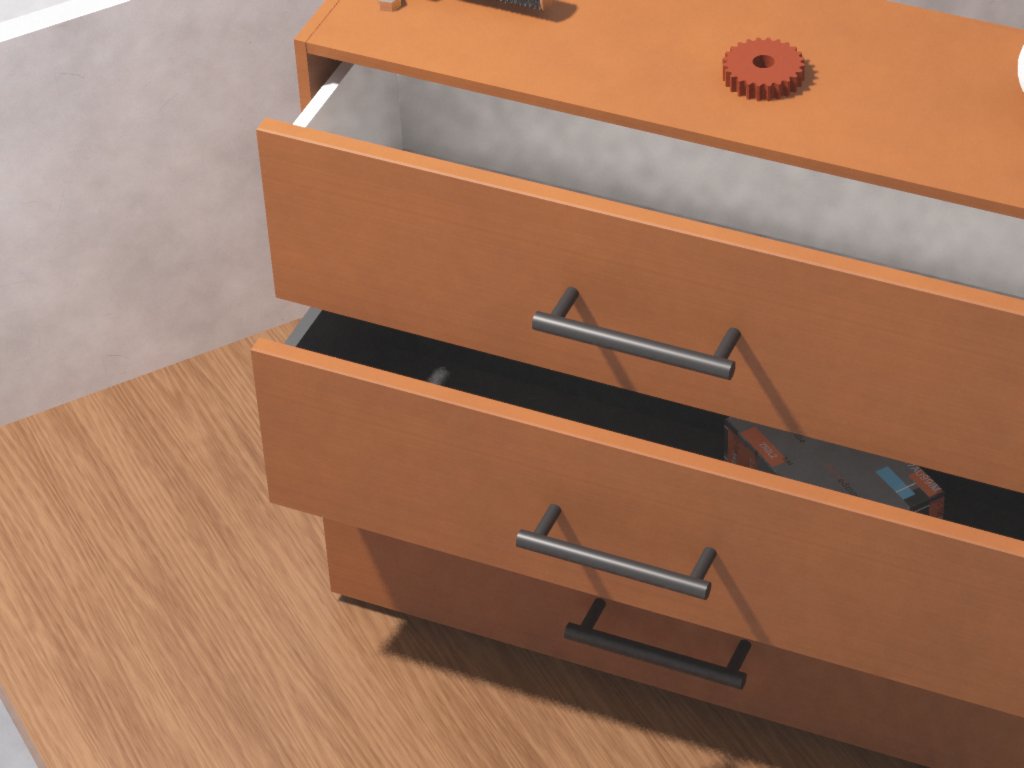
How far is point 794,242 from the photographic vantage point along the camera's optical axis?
6.232 ft

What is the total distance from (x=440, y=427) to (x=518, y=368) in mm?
186

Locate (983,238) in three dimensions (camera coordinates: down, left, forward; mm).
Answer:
(-85, -277, 1837)

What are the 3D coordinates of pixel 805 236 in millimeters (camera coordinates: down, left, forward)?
(-89, -178, 1893)

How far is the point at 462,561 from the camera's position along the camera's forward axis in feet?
6.594

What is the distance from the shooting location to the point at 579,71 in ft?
5.933

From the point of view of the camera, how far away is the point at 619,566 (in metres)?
1.802

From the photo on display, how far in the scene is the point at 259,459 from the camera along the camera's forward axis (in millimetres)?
2198

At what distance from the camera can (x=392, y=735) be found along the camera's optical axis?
6.566ft

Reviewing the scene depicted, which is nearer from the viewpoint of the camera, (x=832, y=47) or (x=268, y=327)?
(x=832, y=47)

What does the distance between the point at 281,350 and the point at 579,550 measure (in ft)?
0.714

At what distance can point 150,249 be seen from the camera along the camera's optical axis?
220.2 cm

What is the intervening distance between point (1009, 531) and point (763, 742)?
21.4cm

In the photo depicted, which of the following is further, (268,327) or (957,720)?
(268,327)

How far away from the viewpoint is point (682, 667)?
76.09 inches

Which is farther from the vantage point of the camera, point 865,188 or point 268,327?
point 268,327

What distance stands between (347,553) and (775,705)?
0.300m
